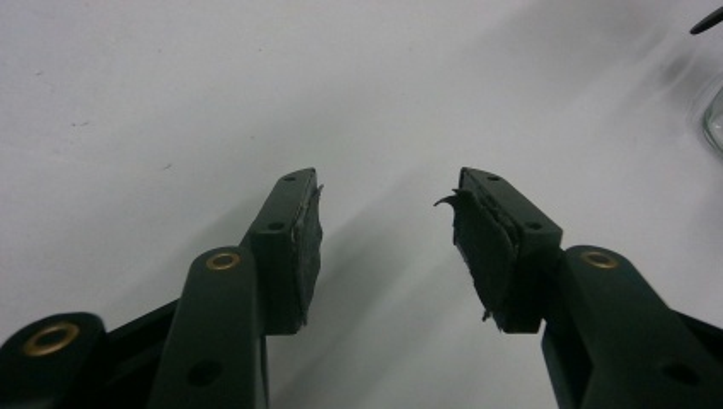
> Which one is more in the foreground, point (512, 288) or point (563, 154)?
Point (512, 288).
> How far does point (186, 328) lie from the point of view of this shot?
0.057 m.
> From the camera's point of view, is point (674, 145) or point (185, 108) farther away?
Point (674, 145).
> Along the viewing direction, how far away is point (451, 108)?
0.158 m.
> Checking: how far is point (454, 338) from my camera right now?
0.123 m.
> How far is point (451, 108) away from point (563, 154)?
0.054 m.
